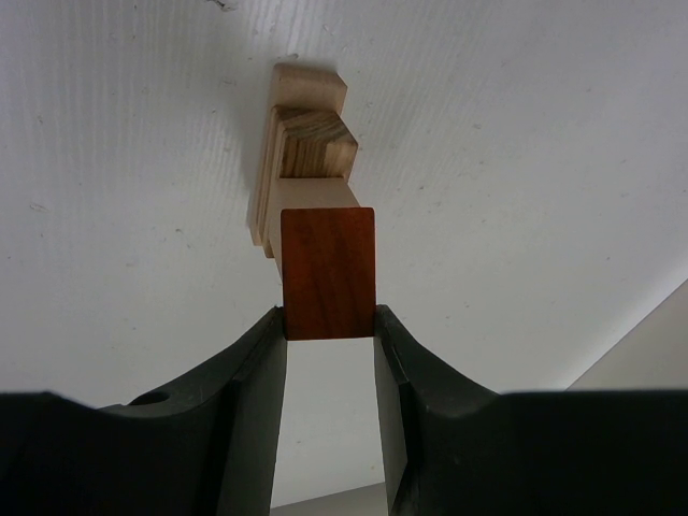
The spot at x=158, y=143 or the spot at x=219, y=368: which one is nearer the camera? Reply in plain English.
Checking the spot at x=158, y=143 against the spot at x=219, y=368, the one with less depth is the spot at x=219, y=368.
Tell me the distance from the viewpoint to the spot at x=588, y=33. Roughly is fine. Reply in plain English.
The range from the camera to the spot at x=588, y=33 is 21 cm.
Is the spot at x=335, y=295 nearer the camera than the spot at x=638, y=261, or is it the reverse? Reply in plain English.
Out of the spot at x=335, y=295 and the spot at x=638, y=261, closest to the camera is the spot at x=335, y=295.
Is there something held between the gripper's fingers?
Yes, a reddish-brown block
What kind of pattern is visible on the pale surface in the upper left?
Faint, fine parallel lines
between the spot at x=328, y=270 and the spot at x=306, y=353 which is further from camera
Reply in plain English.
Depth comparison of the spot at x=328, y=270 and the spot at x=306, y=353: the farther is the spot at x=306, y=353.
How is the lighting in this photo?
The lighting is rather dim, leaving the gripper almost black.
